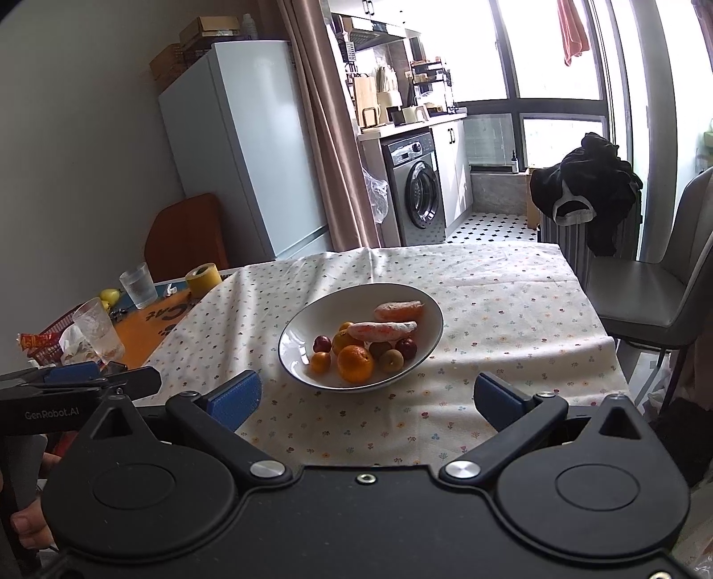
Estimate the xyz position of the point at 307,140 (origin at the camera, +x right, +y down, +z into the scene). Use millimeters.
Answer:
(-241, -632, 1255)

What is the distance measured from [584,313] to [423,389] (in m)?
0.246

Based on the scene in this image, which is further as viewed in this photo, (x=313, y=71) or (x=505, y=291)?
(x=313, y=71)

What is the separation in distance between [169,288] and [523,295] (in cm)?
78.6

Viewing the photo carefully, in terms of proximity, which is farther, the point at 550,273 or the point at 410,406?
the point at 550,273

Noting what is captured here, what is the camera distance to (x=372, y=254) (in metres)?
0.662

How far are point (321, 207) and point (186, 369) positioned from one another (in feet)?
3.471

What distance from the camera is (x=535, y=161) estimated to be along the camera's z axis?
2399mm

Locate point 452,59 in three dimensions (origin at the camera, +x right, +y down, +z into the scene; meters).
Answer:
(0.751, -2.035, 2.281)

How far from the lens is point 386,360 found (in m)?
0.359

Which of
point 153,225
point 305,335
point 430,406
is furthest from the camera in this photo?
point 153,225

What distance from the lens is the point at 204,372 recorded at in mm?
439

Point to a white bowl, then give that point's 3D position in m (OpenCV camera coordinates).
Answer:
(293, 347), at (-0.093, 0.069, 0.416)

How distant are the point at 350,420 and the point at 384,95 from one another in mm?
2192

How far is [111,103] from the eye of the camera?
3.025 feet

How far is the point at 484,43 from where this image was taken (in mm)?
2037

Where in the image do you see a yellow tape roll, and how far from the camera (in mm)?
(202,276), 666 mm

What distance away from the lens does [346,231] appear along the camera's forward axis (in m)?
1.456

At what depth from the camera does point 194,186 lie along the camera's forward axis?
1262mm

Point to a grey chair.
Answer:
(659, 290)
